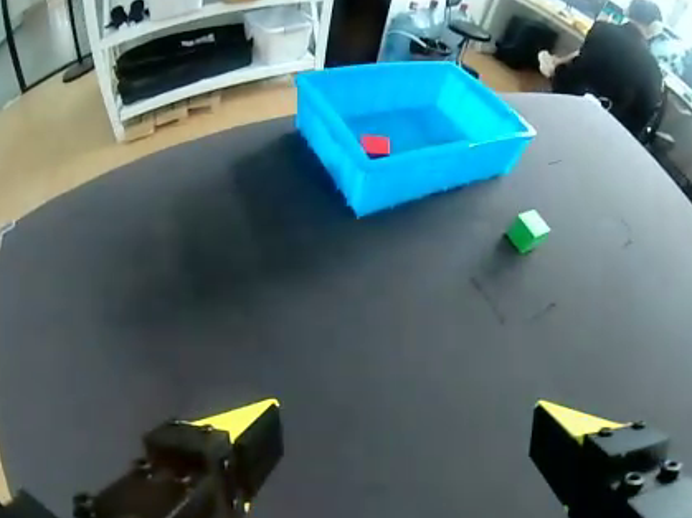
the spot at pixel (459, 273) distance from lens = 302 mm
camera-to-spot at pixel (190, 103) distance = 1517 mm
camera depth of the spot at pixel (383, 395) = 237 mm
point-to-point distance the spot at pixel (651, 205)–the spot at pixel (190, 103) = 1853 mm
